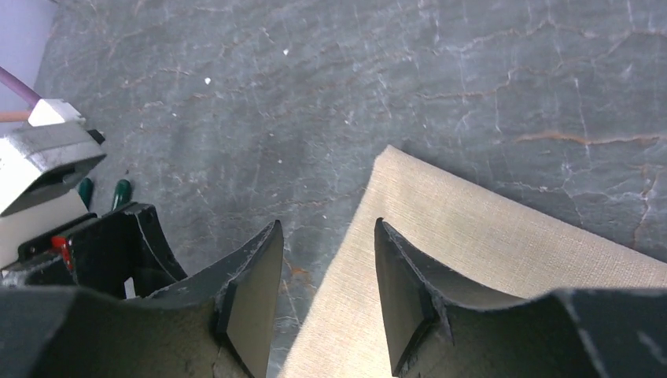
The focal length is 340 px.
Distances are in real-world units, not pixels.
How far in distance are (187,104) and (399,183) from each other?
0.249m

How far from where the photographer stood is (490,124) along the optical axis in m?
0.198

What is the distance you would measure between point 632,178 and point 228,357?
0.194 meters

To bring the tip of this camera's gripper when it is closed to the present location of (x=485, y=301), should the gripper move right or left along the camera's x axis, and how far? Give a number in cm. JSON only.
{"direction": "right", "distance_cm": 3.1}

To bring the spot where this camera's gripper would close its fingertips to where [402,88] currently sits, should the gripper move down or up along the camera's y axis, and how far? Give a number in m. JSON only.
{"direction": "up", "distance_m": 0.086}

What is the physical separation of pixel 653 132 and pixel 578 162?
0.105 ft

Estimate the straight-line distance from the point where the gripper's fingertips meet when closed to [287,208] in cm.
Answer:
11.8

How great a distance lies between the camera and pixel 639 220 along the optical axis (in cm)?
15.8

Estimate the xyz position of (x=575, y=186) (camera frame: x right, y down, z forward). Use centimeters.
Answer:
(12.5, -0.2, 17.3)

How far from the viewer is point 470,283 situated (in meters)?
0.083

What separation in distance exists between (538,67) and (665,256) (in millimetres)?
111

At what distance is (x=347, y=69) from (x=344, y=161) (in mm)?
71

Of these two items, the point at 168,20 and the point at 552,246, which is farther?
the point at 168,20

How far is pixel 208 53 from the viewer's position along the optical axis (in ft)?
1.133

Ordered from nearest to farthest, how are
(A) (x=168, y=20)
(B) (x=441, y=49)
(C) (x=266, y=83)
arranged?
(B) (x=441, y=49) < (C) (x=266, y=83) < (A) (x=168, y=20)

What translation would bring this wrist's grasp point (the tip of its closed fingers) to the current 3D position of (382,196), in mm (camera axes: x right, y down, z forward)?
(34, -13, 69)

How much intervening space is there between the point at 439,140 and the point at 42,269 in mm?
220

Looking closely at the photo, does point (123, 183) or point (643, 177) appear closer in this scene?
point (643, 177)

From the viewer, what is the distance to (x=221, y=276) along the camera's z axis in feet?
0.285

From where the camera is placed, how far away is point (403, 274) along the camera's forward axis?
89mm

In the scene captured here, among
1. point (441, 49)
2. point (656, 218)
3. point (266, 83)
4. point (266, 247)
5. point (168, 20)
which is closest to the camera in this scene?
point (266, 247)

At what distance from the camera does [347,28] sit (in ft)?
0.861

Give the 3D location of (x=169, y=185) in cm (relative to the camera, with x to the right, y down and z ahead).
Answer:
(-16.4, -0.5, 34.2)

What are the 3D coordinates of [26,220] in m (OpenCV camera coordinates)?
(-0.157, 0.015, 0.173)

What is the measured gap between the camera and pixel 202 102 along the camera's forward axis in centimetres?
33.7

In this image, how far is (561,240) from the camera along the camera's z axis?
16.9cm

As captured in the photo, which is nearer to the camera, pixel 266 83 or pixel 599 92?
pixel 599 92
